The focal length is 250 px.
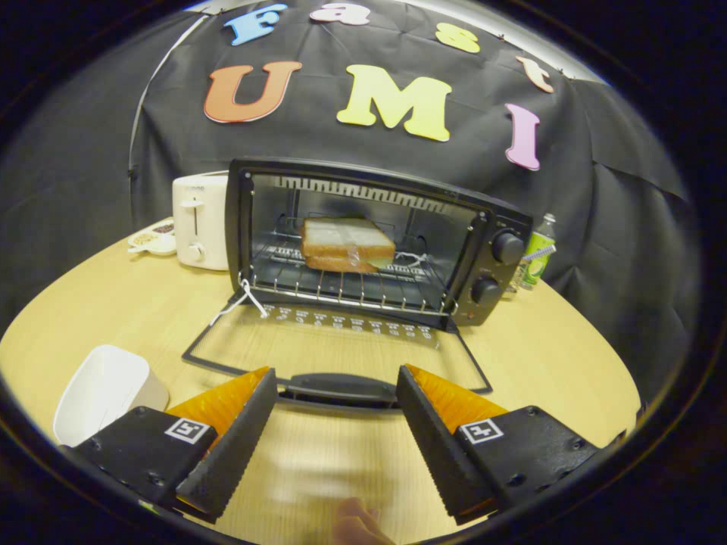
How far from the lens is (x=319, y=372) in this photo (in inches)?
8.21

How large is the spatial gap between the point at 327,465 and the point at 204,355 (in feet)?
0.523

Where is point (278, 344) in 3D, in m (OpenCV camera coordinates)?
(-0.085, 0.084, 0.230)

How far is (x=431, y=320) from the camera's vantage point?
0.305 meters

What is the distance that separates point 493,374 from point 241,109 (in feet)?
3.056

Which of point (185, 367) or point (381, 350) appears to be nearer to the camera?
point (185, 367)

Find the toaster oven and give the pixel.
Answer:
(371, 242)

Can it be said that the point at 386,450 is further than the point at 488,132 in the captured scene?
No

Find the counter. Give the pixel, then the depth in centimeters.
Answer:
(151, 303), 22.8 centimeters

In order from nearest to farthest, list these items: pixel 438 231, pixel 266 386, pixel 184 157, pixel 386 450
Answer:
1. pixel 266 386
2. pixel 386 450
3. pixel 438 231
4. pixel 184 157

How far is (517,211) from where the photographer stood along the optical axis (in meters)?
0.228

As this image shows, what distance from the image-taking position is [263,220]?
10.81 inches

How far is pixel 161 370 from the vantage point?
151 millimetres

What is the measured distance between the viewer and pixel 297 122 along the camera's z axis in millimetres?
578

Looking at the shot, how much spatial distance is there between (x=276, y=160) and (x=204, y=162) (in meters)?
0.613

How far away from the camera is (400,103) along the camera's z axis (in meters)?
0.583

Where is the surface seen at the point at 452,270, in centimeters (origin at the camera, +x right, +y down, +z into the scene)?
(10.4, -0.3, 27.6)

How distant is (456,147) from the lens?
2.087ft

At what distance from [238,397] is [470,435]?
0.104 meters
